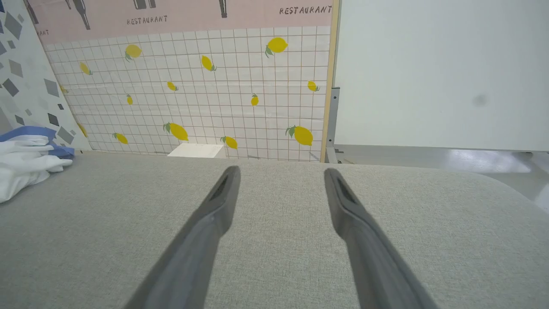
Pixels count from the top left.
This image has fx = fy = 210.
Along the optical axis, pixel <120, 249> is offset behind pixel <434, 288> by 1.6 in.
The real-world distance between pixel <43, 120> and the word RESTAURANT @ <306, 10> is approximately 56.4 in.
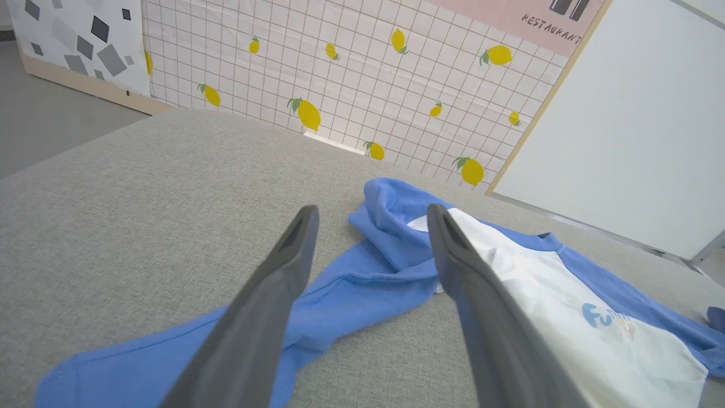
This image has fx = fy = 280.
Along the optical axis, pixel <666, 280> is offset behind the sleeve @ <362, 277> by 7.6 in.
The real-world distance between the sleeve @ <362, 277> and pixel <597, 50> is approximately 43.5 in.
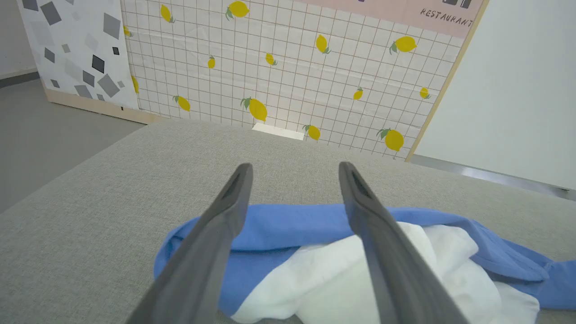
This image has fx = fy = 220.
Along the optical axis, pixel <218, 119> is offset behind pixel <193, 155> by 25.2 in.
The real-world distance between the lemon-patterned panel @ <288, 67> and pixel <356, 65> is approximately 9.7 in.
